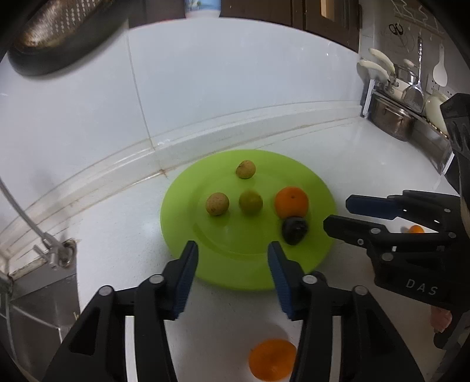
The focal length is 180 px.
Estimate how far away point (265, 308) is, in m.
0.146
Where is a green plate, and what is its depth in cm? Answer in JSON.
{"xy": [320, 187], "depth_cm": 22.7}
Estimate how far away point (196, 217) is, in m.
0.214
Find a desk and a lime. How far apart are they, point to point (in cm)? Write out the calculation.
Desk: at (123, 235), depth ≈ 20.7 cm
Lime: at (250, 201), depth ≈ 20.8 cm
Difference across the image ≈ 17.3 cm
Depth difference = 20.8 - 20.7 = 0.1 cm
Total distance = sqrt(difference across the image^2 + depth difference^2) = sqrt(17.3^2 + 0.1^2) = 17.3 cm
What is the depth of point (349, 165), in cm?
29.4
